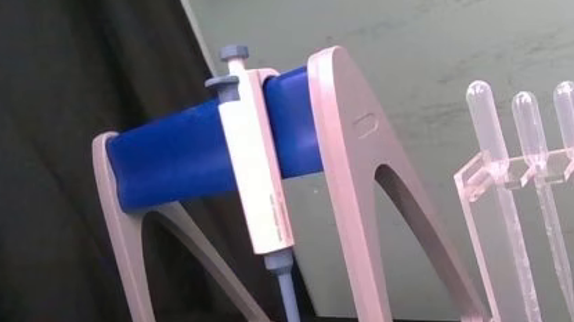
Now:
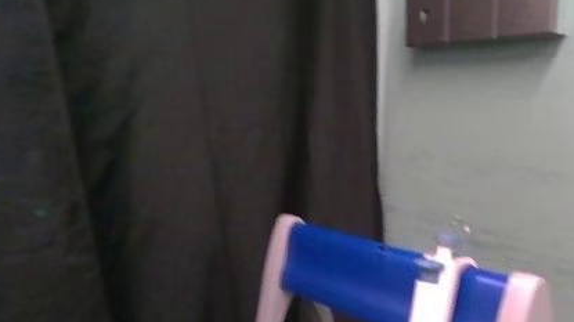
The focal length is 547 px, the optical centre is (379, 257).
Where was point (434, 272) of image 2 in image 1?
[232, 88]
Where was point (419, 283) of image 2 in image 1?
[222, 108]
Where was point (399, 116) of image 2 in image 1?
[219, 36]
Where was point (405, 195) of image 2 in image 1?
hidden
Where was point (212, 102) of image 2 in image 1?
[2, 78]
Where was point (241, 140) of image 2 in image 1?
[56, 110]
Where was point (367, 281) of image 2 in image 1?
[190, 151]
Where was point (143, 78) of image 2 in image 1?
out of view
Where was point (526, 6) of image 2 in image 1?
out of view
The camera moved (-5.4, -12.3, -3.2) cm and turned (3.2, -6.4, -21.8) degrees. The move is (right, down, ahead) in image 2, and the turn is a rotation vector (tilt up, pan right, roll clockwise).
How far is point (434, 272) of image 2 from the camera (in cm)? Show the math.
Same point in image 1: (232, 88)
Lens distortion: small
With the camera's turn undone = (232, 88) rotated by (-3.2, 6.4, 21.8) degrees = (361, 93)
Disparity in y = 93 - 272 = -179 px
Pixels from centre = 93 - 257 = -164 px
Depth = (focal length * move down - pixels from centre * move ahead) / disparity = (547 * (-12.3) - (-164) * (-3.2)) / (-179) = (-6728.1 - 524.8) / (-179) = -7252.9 / (-179) = 40.5 cm
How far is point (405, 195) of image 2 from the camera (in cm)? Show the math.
Same point in image 1: hidden, so can't triangulate
Depth by eye: about 102.2 cm
